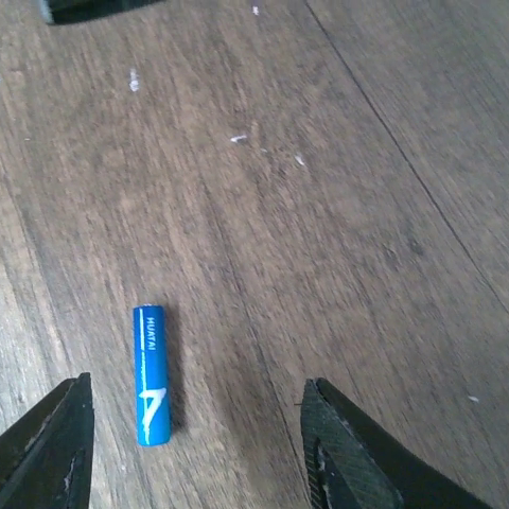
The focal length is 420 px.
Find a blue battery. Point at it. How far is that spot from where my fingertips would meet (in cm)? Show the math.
Where the fingertips would meet: at (213, 403), depth: about 9.5 cm
Blue battery: at (153, 408), depth: about 12.7 cm
Ahead = object depth - fingertip depth = 12.7 - 9.5 = 3.2 cm
Right of the fingertips: about -1.8 cm
Down from the fingertips: about 1.3 cm
Total distance = sqrt(ahead^2 + right^2 + down^2) = sqrt(3.2^2 + (-1.8)^2 + 1.3^2) = 3.9 cm
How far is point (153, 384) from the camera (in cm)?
12.9
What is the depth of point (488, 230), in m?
0.14
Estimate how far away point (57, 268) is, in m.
0.15
